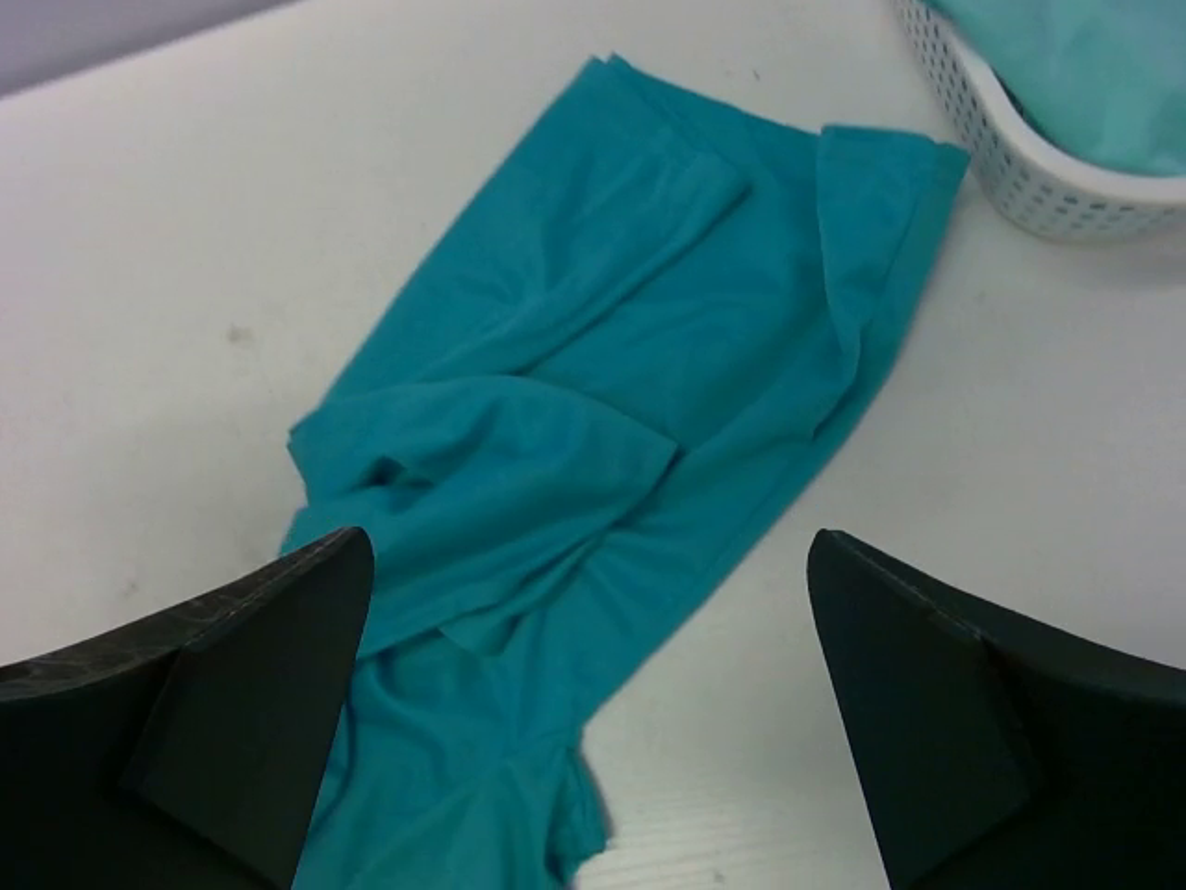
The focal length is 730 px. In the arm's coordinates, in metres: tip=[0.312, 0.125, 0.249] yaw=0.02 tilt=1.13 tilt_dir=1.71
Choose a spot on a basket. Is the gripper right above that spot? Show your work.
Basket: at (1064, 199)
Going straight down, the gripper lands at: (695, 591)
Gap right in the image ≈ 0.182 m
Gap up in the image ≈ 0.173 m
Image right, in the arm's axes = (cos(yaw), sin(yaw)) = (cos(0.02), sin(0.02)) = (1.000, 0.020)
Image up, in the arm's axes = (-sin(yaw), cos(yaw)) = (-0.020, 1.000)
Move = gap right * image right + gap up * image up = 0.182 * (1.000, 0.020) + 0.173 * (-0.020, 1.000) = (0.179, 0.177) m
New position = tip + move = (0.312, 0.125) + (0.179, 0.177) = (0.491, 0.302) m
Length of the move = sqrt(0.179^2 + 0.177^2) = 0.252 m
Lined up (within 0.02 m)? 0.252 >= 0.02, so no
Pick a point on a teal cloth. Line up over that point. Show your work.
Teal cloth: at (656, 319)
Going straight down, the gripper lands at: (695, 591)
Gap right in the image ≈ -0.016 m
Gap up in the image ≈ 0.151 m
Image right, in the arm's axes = (cos(yaw), sin(yaw)) = (cos(0.02), sin(0.02)) = (1.000, 0.020)
Image up, in the arm's axes = (-sin(yaw), cos(yaw)) = (-0.020, 1.000)
Move = gap right * image right + gap up * image up = -0.016 * (1.000, 0.020) + 0.151 * (-0.020, 1.000) = (-0.019, 0.151) m
New position = tip + move = (0.312, 0.125) + (-0.019, 0.151) = (0.293, 0.276) m
Length of the move = sqrt((-0.019)^2 + 0.151^2) = 0.152 m
Lined up already (within 0.02 m)? 0.152 >= 0.02, so no
